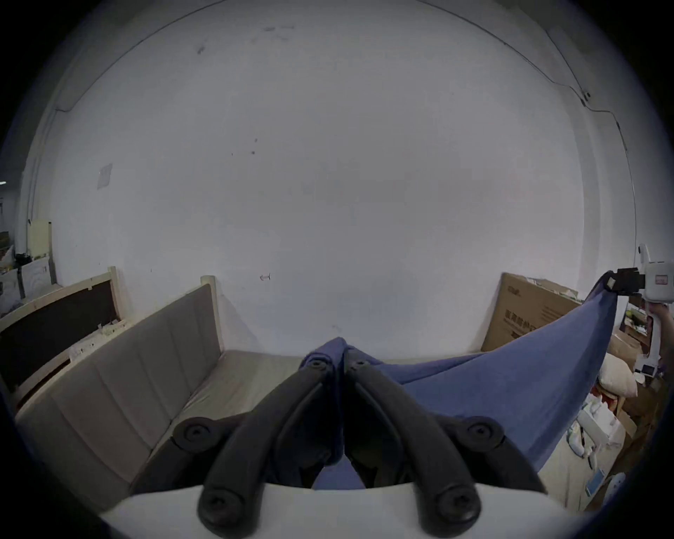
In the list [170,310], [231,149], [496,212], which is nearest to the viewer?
[170,310]

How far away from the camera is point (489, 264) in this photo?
2.855ft

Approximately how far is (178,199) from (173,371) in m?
0.775

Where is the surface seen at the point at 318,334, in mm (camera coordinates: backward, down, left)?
(-907, 302, 90)

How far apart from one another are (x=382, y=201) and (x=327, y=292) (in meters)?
0.455

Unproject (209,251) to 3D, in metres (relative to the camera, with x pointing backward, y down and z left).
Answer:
(-0.803, -0.087, 0.591)

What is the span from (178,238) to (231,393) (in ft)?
2.503

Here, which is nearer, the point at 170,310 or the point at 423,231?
the point at 170,310

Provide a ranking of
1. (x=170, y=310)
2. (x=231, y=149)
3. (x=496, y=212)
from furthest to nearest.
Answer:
(x=496, y=212), (x=231, y=149), (x=170, y=310)

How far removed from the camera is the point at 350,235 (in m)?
0.815

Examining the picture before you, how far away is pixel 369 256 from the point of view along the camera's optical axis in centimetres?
83.8

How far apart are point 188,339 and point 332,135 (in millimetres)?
1000

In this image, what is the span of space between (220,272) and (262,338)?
14.77 inches

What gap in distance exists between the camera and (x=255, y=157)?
0.722 m

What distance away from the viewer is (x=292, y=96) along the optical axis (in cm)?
65.8

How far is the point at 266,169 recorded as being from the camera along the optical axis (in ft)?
2.420

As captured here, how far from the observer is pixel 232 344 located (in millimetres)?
905

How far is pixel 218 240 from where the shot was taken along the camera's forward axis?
79.4 cm

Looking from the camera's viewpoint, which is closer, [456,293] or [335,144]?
[335,144]

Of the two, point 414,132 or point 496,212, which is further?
point 496,212

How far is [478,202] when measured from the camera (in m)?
0.791

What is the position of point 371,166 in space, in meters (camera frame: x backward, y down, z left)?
(-0.751, -0.434, -0.141)

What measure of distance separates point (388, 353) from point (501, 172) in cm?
115.9
